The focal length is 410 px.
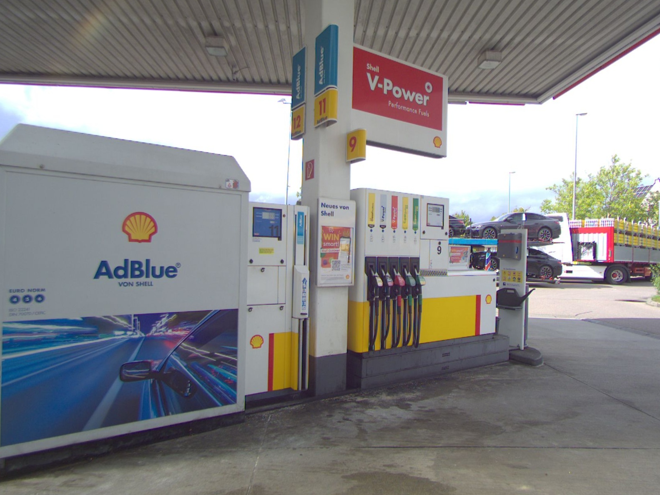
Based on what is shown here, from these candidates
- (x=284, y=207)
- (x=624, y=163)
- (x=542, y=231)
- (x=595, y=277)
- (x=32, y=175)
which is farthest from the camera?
(x=624, y=163)

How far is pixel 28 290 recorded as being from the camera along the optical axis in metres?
2.83

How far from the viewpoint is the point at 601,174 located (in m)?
60.0

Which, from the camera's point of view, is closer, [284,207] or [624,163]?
[284,207]

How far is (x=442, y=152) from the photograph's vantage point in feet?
17.3

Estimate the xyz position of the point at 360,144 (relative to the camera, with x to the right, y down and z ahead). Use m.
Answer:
(0.33, -1.03, 4.28)

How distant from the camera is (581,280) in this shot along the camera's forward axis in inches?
898

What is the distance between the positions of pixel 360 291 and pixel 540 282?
797 inches

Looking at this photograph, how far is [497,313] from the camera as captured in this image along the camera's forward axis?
6.37m

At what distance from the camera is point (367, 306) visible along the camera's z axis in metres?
4.48

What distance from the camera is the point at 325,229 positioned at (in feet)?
13.8

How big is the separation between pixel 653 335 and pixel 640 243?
76.6 ft

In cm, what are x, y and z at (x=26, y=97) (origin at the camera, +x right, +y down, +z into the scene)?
(-203, -96, 279)

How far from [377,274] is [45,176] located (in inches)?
121

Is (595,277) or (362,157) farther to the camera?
(595,277)

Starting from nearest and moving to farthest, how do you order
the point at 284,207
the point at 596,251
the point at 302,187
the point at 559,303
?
the point at 284,207, the point at 302,187, the point at 559,303, the point at 596,251

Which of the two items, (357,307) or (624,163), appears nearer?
(357,307)

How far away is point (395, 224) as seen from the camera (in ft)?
15.4

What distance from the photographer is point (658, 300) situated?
13788 mm

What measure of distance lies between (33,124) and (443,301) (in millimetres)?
4382

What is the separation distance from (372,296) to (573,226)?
933 inches

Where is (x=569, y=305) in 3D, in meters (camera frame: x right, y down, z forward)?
(7.38, 1.71, 12.49)

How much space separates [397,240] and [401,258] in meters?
0.22
